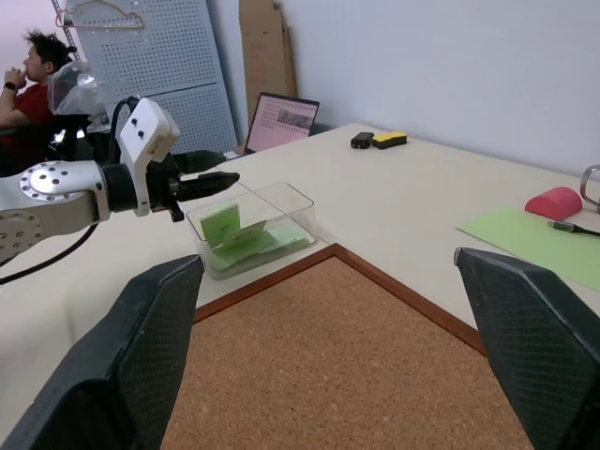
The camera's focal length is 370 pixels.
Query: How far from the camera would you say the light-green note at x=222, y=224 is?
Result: It's roughly 48.5cm from the lens.
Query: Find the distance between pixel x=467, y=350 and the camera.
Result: I'd estimate 33.4cm.
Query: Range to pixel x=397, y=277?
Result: Its depth is about 44.2cm.
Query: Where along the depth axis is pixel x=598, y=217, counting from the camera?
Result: Roughly 52.0cm.
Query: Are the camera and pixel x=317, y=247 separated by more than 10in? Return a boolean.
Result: true
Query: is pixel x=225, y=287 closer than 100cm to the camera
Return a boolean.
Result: true
